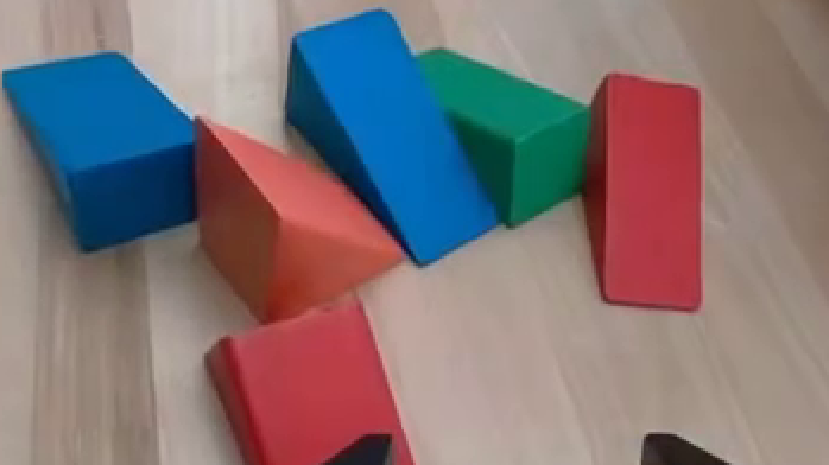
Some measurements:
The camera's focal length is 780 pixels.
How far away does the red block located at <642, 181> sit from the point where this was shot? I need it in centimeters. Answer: About 20.7 cm.
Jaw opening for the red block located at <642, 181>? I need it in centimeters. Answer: About 3.2 cm.
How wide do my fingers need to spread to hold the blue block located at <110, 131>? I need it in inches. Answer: It measures about 1.2 in.
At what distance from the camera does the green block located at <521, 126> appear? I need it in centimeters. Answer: Maybe 19.6 cm.
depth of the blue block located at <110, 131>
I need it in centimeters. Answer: Around 16.6 cm.
